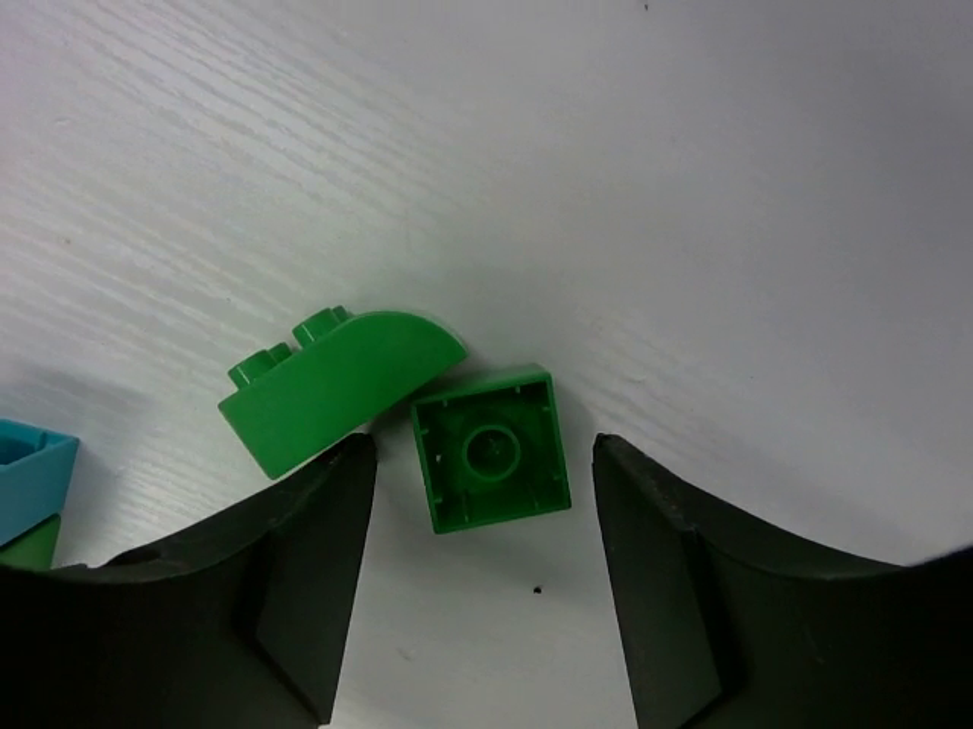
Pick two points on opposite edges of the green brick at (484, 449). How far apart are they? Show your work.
Actual span ≈ 3.1 cm
Edges: (422, 462), (559, 435)
Apparent span = √((559 - 422)² + (462 - 435)²) = 140 px
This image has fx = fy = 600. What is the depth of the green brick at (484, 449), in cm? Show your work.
Depth = focal length · actual span / apparent span = 600 · 3.1 / 140 = 13.3 cm
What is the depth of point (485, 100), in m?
0.142
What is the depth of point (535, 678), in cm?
16.4
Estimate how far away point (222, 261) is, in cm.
14.2
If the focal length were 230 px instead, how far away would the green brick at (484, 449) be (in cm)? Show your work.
Depth = focal length · actual span / apparent span = 230 · 3.1 / 140 = 5.1 cm
